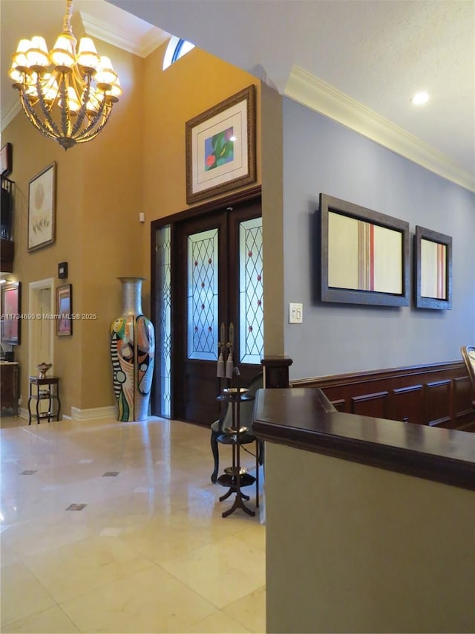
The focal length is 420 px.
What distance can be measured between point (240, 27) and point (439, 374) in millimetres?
3070

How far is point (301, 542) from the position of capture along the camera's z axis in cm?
87

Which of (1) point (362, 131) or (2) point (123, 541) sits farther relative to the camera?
(1) point (362, 131)

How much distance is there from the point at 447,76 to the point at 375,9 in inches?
34.3

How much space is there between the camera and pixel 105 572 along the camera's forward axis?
1.83 metres

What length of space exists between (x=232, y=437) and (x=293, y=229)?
133cm

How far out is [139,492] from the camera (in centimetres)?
277

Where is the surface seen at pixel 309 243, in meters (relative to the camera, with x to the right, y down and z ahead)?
(0.43, -0.45, 2.54)

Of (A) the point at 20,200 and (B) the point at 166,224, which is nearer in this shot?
(B) the point at 166,224

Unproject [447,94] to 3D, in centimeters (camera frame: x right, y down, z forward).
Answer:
(140, -147, 278)

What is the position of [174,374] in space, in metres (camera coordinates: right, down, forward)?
(-0.76, 0.70, 5.04)

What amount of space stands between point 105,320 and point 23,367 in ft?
9.91

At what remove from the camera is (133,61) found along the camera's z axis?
18.1ft

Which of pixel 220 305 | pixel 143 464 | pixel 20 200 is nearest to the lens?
pixel 143 464

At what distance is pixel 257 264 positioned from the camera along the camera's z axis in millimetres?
4184

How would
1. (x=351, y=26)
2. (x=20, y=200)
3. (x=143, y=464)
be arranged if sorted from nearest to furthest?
(x=351, y=26)
(x=143, y=464)
(x=20, y=200)

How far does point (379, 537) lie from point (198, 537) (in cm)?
166

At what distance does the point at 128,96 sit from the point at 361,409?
16.2 feet

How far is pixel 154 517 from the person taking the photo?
238 cm

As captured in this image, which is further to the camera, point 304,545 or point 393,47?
point 393,47

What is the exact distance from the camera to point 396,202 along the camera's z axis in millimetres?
3287

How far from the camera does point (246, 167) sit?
13.5 feet

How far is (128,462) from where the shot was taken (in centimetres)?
343
